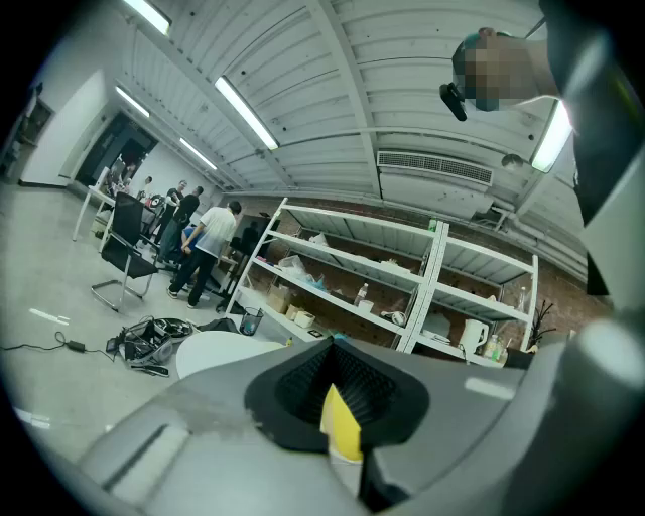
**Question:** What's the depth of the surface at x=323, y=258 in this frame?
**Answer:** Roughly 202 cm from the viewpoint.

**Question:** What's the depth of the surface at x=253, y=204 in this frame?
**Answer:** Roughly 355 cm from the viewpoint.

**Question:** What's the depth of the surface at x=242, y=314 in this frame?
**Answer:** Roughly 204 cm from the viewpoint.

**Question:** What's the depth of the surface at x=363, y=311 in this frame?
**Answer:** Roughly 116 cm from the viewpoint.

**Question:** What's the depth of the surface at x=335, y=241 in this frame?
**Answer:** Roughly 217 cm from the viewpoint.

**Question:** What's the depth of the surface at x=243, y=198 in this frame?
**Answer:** Roughly 394 cm from the viewpoint.

